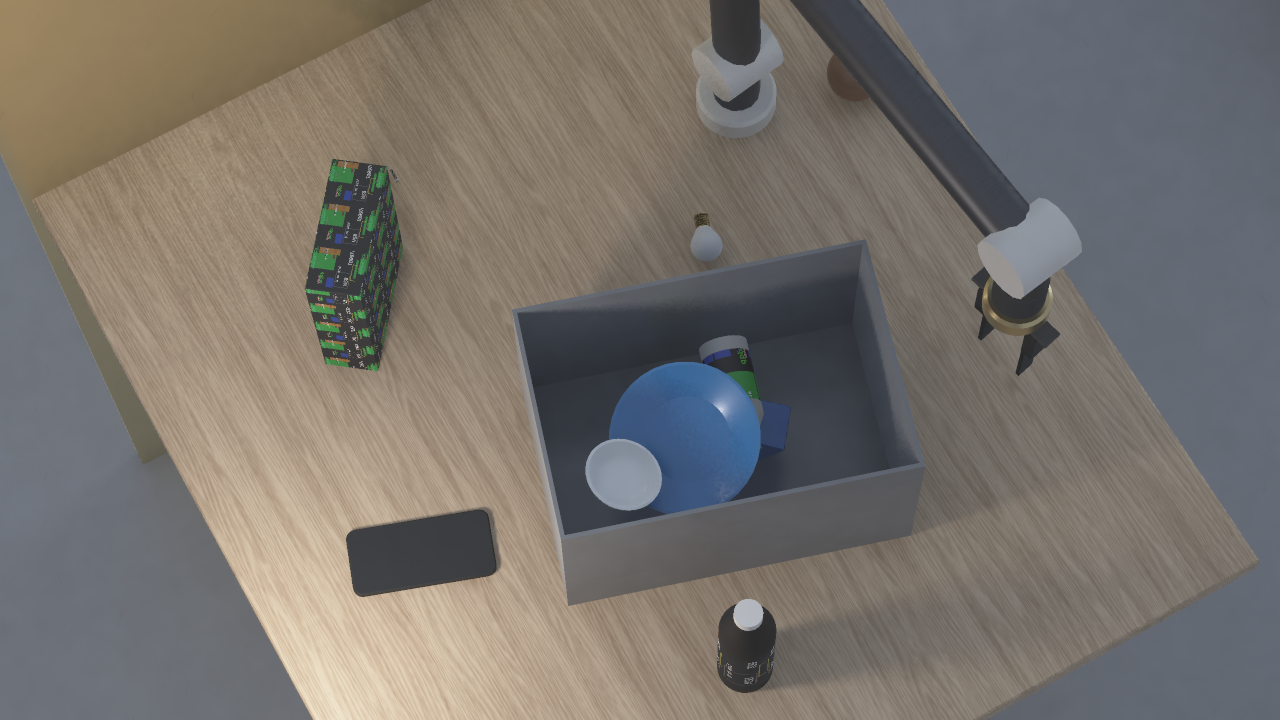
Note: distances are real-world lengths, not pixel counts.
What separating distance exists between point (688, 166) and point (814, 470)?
1.294 ft

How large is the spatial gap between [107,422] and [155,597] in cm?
26.9

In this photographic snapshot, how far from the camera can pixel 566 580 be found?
3.33 metres

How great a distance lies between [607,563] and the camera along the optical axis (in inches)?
130.00

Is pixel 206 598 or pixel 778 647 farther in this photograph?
pixel 206 598

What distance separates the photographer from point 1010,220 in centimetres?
311.0

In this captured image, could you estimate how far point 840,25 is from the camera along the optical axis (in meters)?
3.15

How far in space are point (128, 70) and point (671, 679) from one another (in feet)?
2.92

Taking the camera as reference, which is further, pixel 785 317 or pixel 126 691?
pixel 126 691

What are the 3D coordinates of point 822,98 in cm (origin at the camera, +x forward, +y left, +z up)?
(363.2, -21.0, 30.1)

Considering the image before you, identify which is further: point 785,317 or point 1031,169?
point 1031,169

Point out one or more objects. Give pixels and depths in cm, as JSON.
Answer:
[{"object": "bulb", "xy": [705, 239], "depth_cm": 352.8}, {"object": "plate", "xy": [691, 433], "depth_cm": 331.5}]

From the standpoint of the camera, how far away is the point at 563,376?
3.49m

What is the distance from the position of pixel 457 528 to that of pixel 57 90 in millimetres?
642

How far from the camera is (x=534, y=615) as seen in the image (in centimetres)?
340.4

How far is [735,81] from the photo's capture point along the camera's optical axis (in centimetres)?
349.1

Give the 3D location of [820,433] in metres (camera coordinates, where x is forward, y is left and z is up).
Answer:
(3.475, -0.199, -0.081)

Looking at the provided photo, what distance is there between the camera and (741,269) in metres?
3.32
